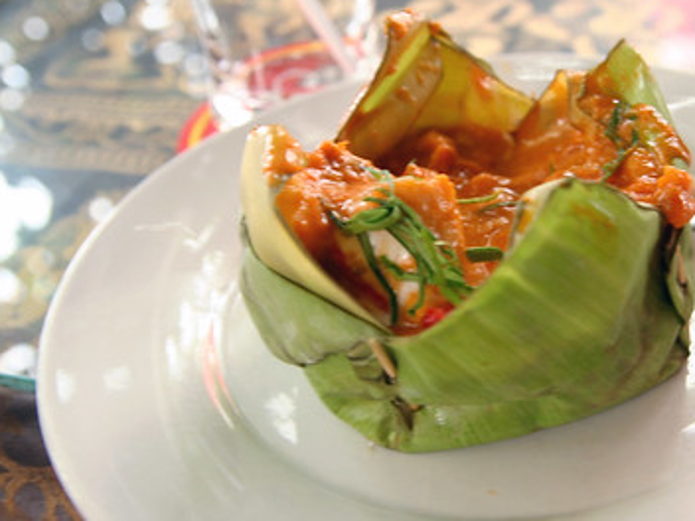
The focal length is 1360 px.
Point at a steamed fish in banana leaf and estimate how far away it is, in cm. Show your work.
Position in the image: (474, 245)
Edges: (241, 281), (688, 218)
Span in pixels = √((688 - 241)² + (281 - 218)²) = 451 px
Physical span ≈ 11.8 cm
Depth = focal length × physical span / span in pixels = 1360 × 11.8 / 451 = 35.6 cm
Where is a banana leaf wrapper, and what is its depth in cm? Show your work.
Position in the image: (522, 316)
Edges: (269, 348), (688, 237)
Span in pixels = √((688 - 269)² + (348 - 237)²) = 433 px
Physical span ≈ 11.1 cm
Depth = focal length × physical span / span in pixels = 1360 × 11.1 / 433 = 34.9 cm
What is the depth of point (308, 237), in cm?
35.5
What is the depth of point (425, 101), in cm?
42.9
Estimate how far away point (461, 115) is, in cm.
43.6
